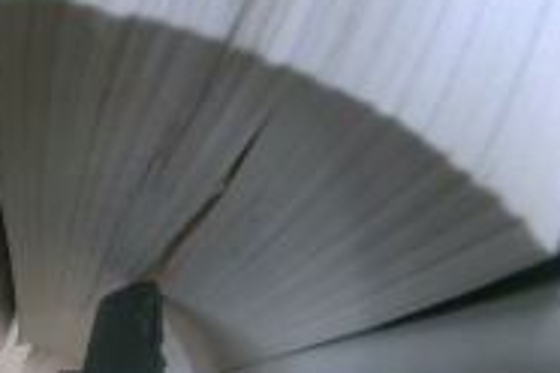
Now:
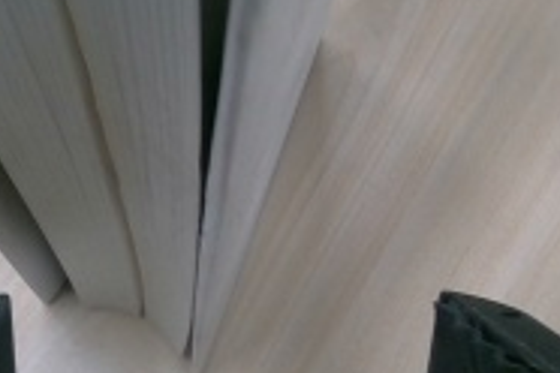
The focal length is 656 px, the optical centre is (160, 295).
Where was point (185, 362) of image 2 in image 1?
out of view
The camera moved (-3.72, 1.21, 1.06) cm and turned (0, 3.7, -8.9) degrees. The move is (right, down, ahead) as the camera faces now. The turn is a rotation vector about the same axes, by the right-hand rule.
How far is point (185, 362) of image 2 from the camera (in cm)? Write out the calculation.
Match in image 1: out of view, so can't triangulate
Depth by eye: about 22.2 cm
